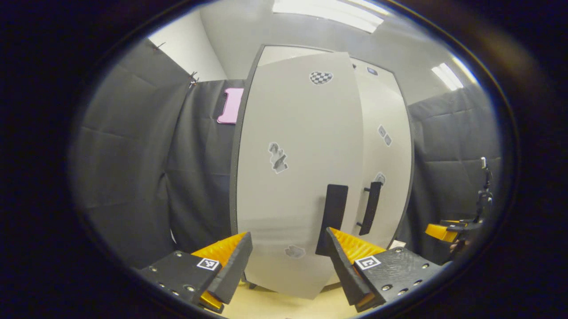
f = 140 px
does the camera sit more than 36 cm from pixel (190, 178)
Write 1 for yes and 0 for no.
1

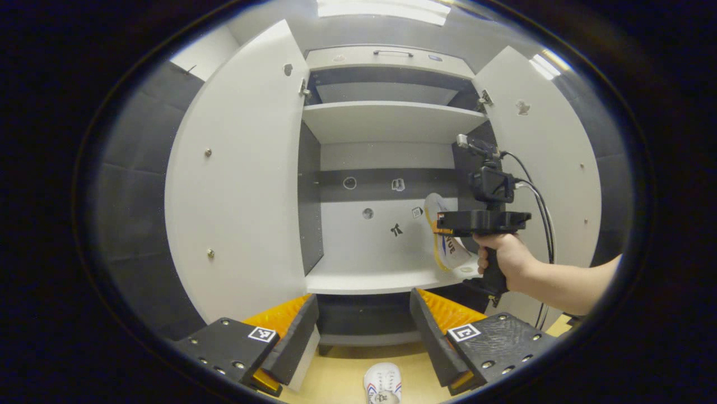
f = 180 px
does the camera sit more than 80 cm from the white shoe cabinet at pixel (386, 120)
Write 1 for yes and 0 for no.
0

